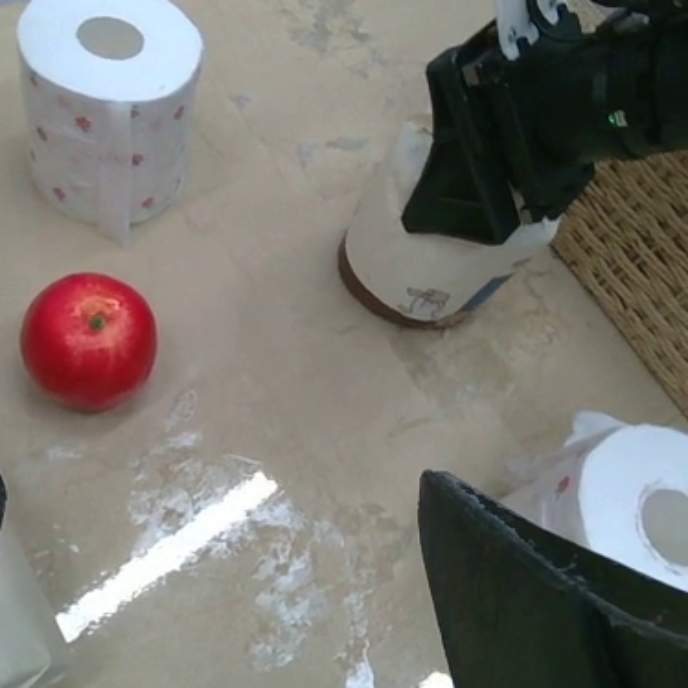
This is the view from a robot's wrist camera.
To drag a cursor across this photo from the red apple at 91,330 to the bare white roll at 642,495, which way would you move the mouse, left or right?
right
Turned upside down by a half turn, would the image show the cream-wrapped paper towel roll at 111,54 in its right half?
yes
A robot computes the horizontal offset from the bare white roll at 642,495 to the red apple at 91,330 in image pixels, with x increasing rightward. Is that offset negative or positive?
negative
